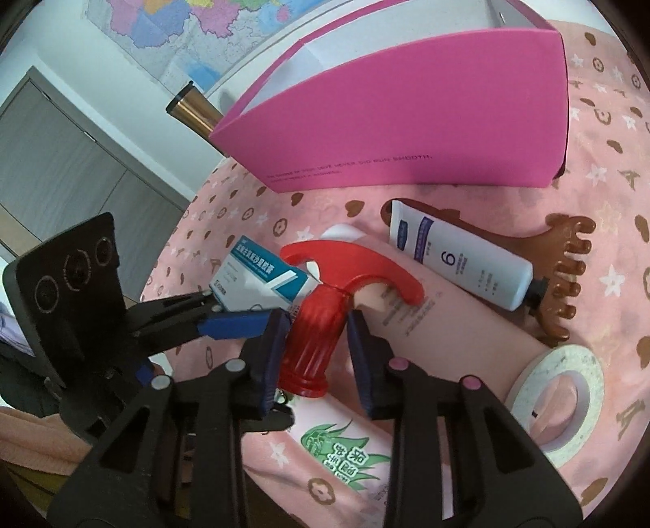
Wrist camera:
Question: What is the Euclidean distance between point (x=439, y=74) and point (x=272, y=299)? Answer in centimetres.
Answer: around 16.4 cm

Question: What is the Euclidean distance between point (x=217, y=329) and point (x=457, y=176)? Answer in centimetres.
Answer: around 18.4 cm

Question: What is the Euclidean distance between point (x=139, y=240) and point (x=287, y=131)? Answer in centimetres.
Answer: around 128.2 cm

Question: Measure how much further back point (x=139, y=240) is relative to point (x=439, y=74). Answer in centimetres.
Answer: around 98.3 cm

